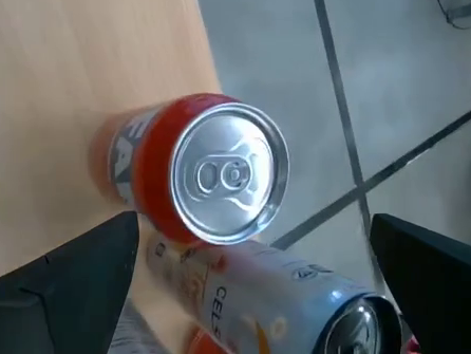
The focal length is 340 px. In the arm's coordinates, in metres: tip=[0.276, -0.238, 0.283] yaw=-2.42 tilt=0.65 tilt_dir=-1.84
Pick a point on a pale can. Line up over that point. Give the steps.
Pale can: at (275, 305)
Spot straight below the gripper: (225, 215)
Error right in the image: about 0.018 m
Error up in the image: about -0.036 m
Image right, in the arm's axes = (cos(yaw), sin(yaw)) = (cos(-2.42), sin(-2.42)) = (-0.751, -0.661)
Image up, in the arm's axes = (-sin(yaw), cos(yaw)) = (0.661, -0.751)
Move = error right * image right + error up * image up = 0.018 * (-0.751, -0.661) + (-0.036) * (0.661, -0.751) = (-0.037, 0.015) m
Target = tip + move = (0.276, -0.238) + (-0.037, 0.015) = (0.239, -0.223) m
Length of the move = sqrt((-0.037)^2 + 0.015^2) = 0.040 m
Already lined up (within 0.02 m)? 0.040 >= 0.02, so no
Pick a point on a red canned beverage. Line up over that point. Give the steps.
Red canned beverage: at (188, 156)
Spot straight below the gripper: (225, 215)
Error right in the image: about -0.016 m
Error up in the image: about 0.022 m
Image right, in the arm's axes = (cos(yaw), sin(yaw)) = (cos(-2.42), sin(-2.42)) = (-0.751, -0.661)
Image up, in the arm's axes = (-sin(yaw), cos(yaw)) = (0.661, -0.751)
Move = error right * image right + error up * image up = -0.016 * (-0.751, -0.661) + 0.022 * (0.661, -0.751) = (0.027, -0.006) m
Target = tip + move = (0.276, -0.238) + (0.027, -0.006) = (0.303, -0.244) m
Length of the move = sqrt(0.027^2 + (-0.006)^2) = 0.028 m
Already lined up (within 0.02 m)? 0.028 >= 0.02, so no
